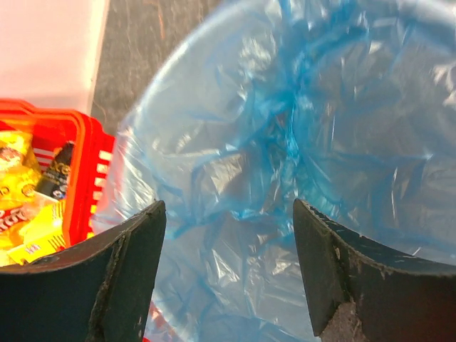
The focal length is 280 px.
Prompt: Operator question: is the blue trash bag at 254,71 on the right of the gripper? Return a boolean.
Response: True

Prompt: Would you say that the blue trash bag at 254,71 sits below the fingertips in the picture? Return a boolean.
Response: False.

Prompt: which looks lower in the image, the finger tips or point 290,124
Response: In the image, the finger tips appear lower than point 290,124.

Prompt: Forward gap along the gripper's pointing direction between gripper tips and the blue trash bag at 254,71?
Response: About 11.3 cm along the axis.

